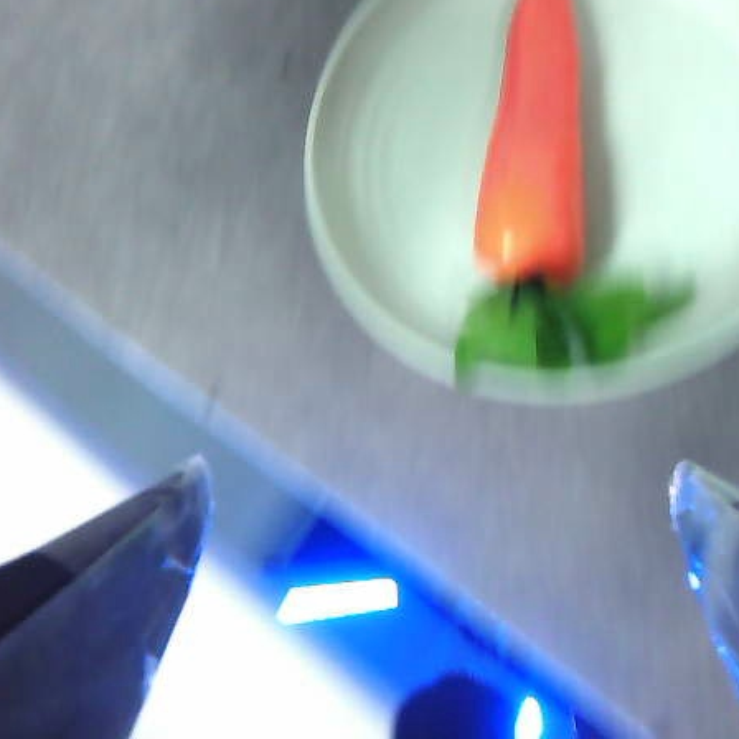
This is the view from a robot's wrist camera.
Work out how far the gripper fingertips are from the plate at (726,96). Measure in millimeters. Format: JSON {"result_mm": 205}
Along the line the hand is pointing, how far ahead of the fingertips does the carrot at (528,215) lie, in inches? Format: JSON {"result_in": 5.2}
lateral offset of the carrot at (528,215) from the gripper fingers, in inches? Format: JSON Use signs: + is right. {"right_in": 1.1}
